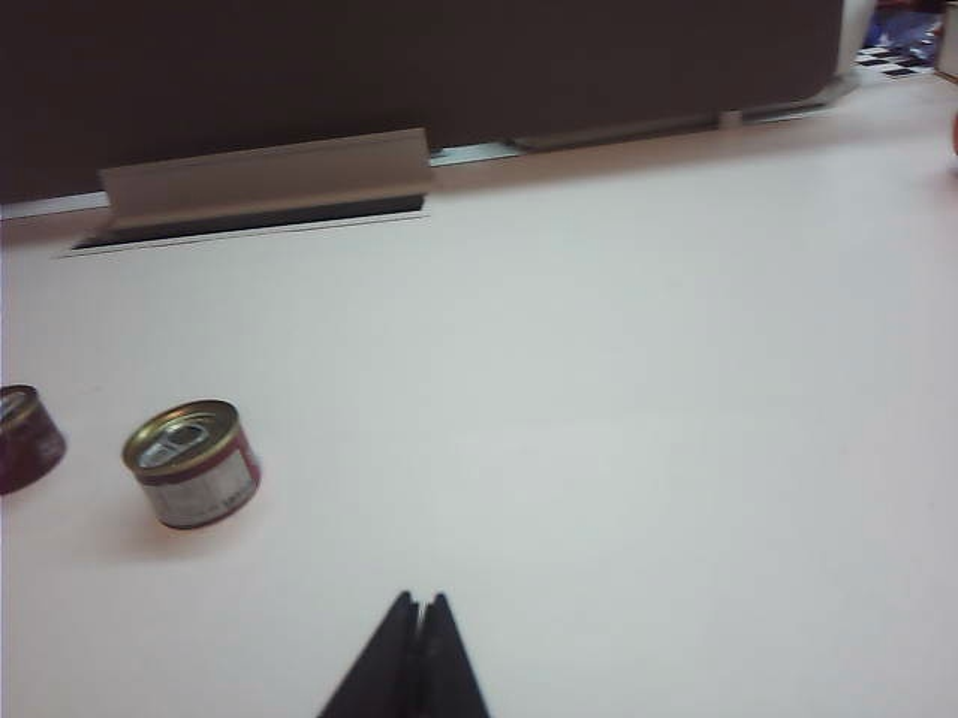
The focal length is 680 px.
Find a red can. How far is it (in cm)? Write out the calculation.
Location: (27, 434)
Edge pixels: (33, 388), (33, 482)
Size in pixels = 482 - 388 = 94 px
Real size ≈ 5.2 cm
Depth = focal length · real size / size in pixels = 680 · 5.2 / 94 = 37.6 cm
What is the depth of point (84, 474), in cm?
37.6
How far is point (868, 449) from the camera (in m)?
0.30
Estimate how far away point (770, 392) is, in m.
0.35
